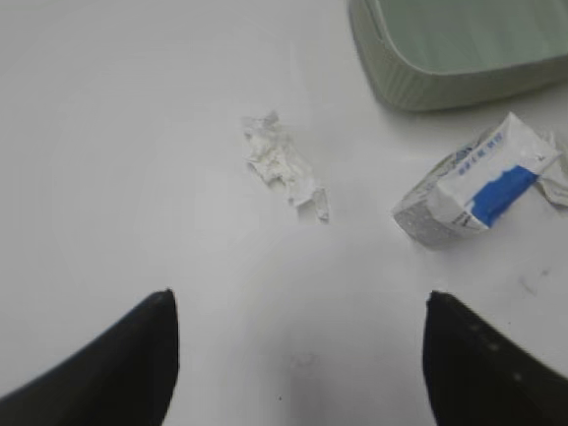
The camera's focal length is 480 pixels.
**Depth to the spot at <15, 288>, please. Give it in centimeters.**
Looks like 35.9 cm.

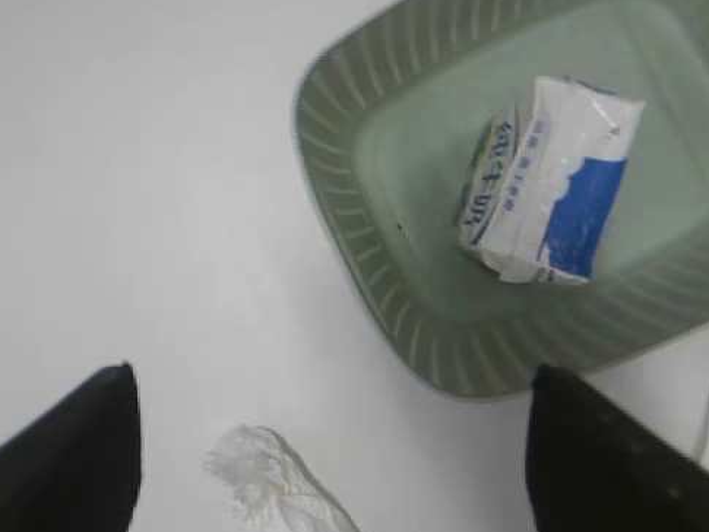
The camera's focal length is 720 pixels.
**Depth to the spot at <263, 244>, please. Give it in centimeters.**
Looks like 36.8 cm.

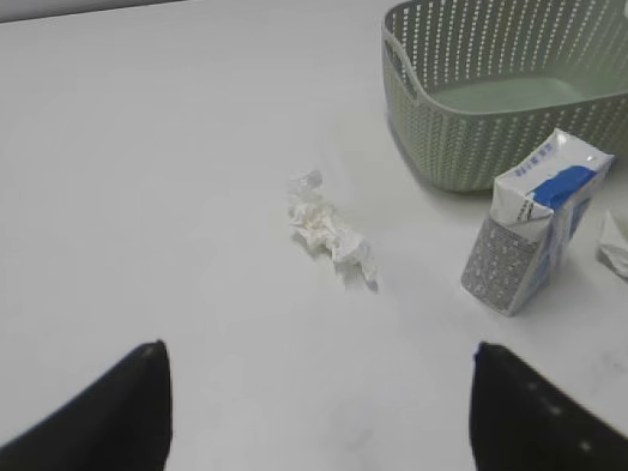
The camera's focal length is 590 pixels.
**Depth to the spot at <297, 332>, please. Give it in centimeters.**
Looks like 39.2 cm.

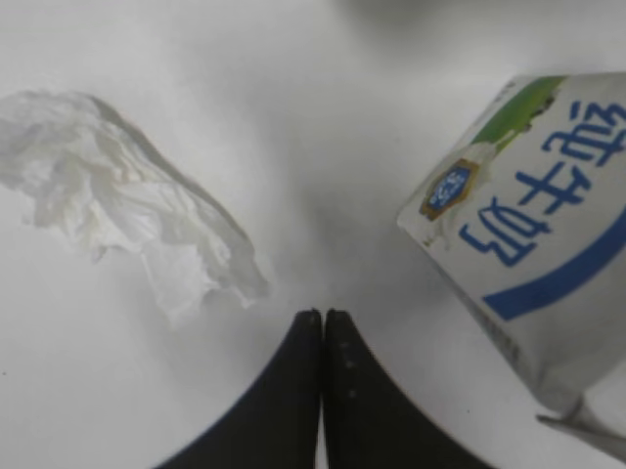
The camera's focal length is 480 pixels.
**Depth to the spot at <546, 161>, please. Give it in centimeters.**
Looks like 12.0 cm.

